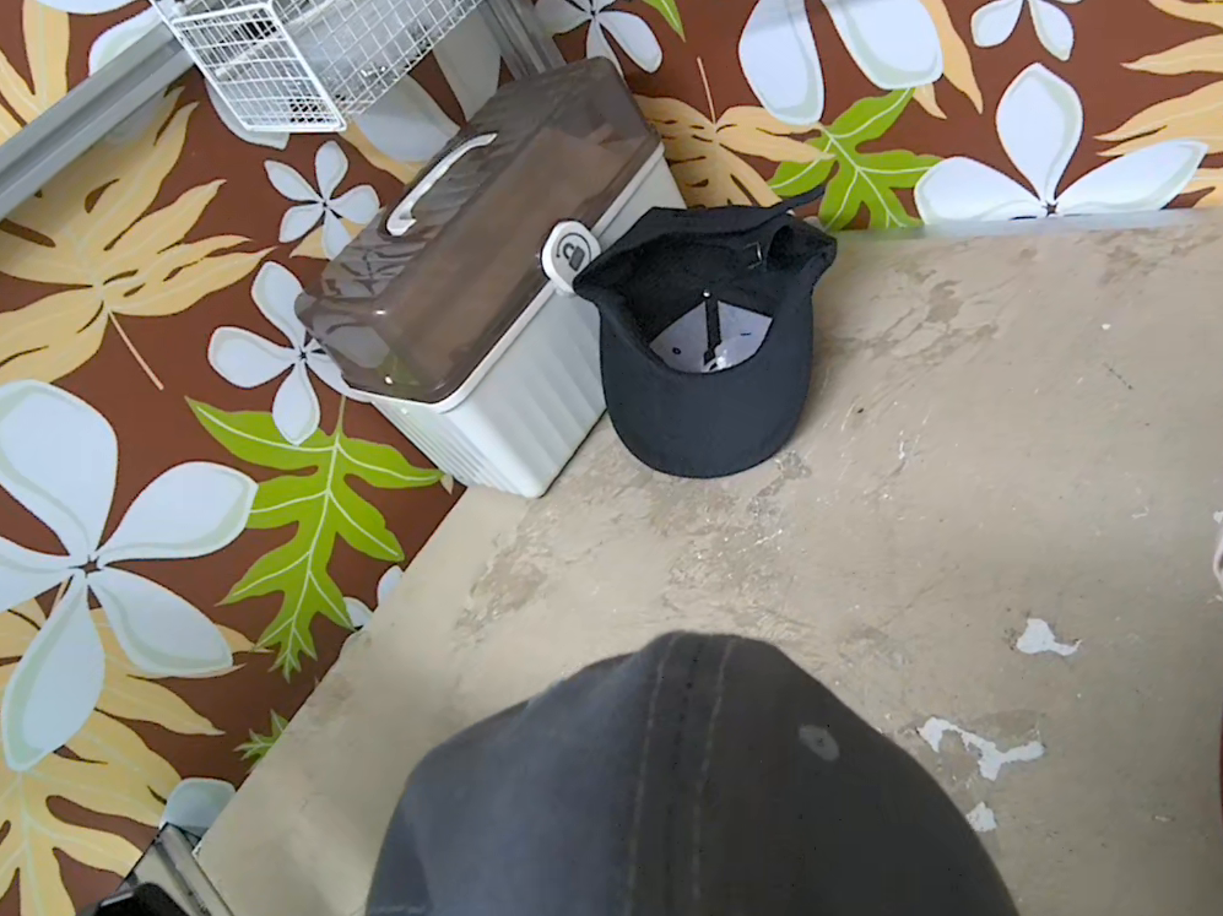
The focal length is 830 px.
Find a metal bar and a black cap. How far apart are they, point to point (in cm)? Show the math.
Metal bar: pixel (99, 109), depth ≈ 58.6 cm
Black cap: pixel (697, 426), depth ≈ 63.8 cm
Difference in the image plane ≈ 47.3 cm
Depth difference = 63.8 − 58.6 = 5.2 cm
Distance = √(difference in the image plane² + depth difference²) = √(47.3² + 5.2²) = 47.6 cm
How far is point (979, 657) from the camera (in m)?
0.455
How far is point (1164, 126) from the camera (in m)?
0.584
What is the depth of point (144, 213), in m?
0.637
